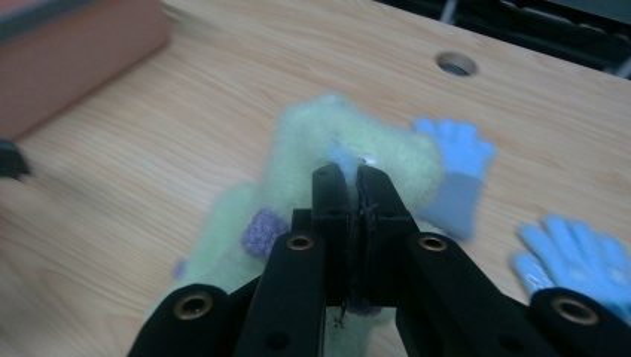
Comparing the point at 561,198 and the point at 610,139, the smaller distance from the camera belongs to the point at 561,198.
The picture puts the point at 386,234 at a depth of 0.075 metres.
The distance between the lens and the point at 116,238 is 0.222 metres.
From the lens, the point at 566,40 is about 1.594 metres away.
By my estimate, the point at 104,289 is 0.202 metres from the camera.
The camera sees the point at 84,219 at a depth of 0.229 metres.
